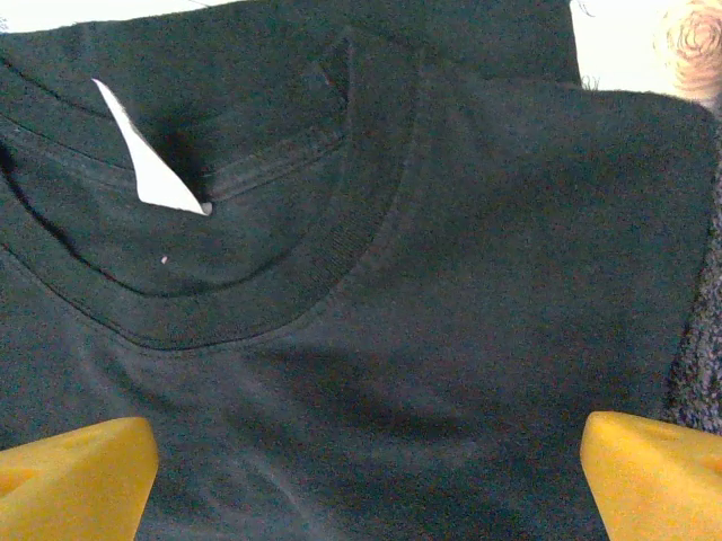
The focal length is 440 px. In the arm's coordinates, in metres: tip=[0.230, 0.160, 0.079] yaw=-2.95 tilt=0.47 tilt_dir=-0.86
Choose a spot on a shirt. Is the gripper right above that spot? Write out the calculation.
Shirt: pixel (395, 338)
Spot straight below the gripper: (412, 364)
Error right in the image: about -0.006 m
Error up in the image: about 0.009 m
Image right, in the arm's axes = (cos(yaw), sin(yaw)) = (cos(-2.95), sin(-2.95)) = (-0.982, -0.190)
Image up, in the arm's axes = (-sin(yaw), cos(yaw)) = (0.190, -0.982)
Move = error right * image right + error up * image up = -0.006 * (-0.982, -0.190) + 0.009 * (0.190, -0.982) = (0.008, -0.008) m
New position = tip + move = (0.230, 0.160) + (0.008, -0.008) = (0.238, 0.152) m
Distance to move = sqrt(0.008^2 + (-0.008)^2) = 0.011 m
Lined up (within 0.02 m)? 0.011 < 0.02, so yes
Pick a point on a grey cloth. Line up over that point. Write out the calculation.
Grey cloth: pixel (700, 338)
Spot straight below the gripper: (412, 364)
Error right in the image: about 0.090 m
Error up in the image: about 0.012 m
Image right, in the arm's axes = (cos(yaw), sin(yaw)) = (cos(-2.95), sin(-2.95)) = (-0.982, -0.190)
Image up, in the arm's axes = (-sin(yaw), cos(yaw)) = (0.190, -0.982)
Move = error right * image right + error up * image up = 0.090 * (-0.982, -0.190) + 0.012 * (0.190, -0.982) = (-0.086, -0.029) m
New position = tip + move = (0.230, 0.160) + (-0.086, -0.029) = (0.144, 0.131) m
Distance to move = sqrt((-0.086)^2 + (-0.029)^2) = 0.091 m
Already lined up (within 0.02 m)? 0.091 >= 0.02, so no
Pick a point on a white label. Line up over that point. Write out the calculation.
White label: pixel (147, 158)
Spot straight below the gripper: (412, 364)
Error right in the image: about -0.095 m
Error up in the image: about 0.077 m
Image right, in the arm's axes = (cos(yaw), sin(yaw)) = (cos(-2.95), sin(-2.95)) = (-0.982, -0.190)
Image up, in the arm's axes = (-sin(yaw), cos(yaw)) = (0.190, -0.982)
Move = error right * image right + error up * image up = -0.095 * (-0.982, -0.190) + 0.077 * (0.190, -0.982) = (0.108, -0.058) m
New position = tip + move = (0.230, 0.160) + (0.108, -0.058) = (0.338, 0.102) m
Distance to move = sqrt(0.108^2 + (-0.058)^2) = 0.123 m
Already lined up (within 0.02 m)? 0.123 >= 0.02, so no
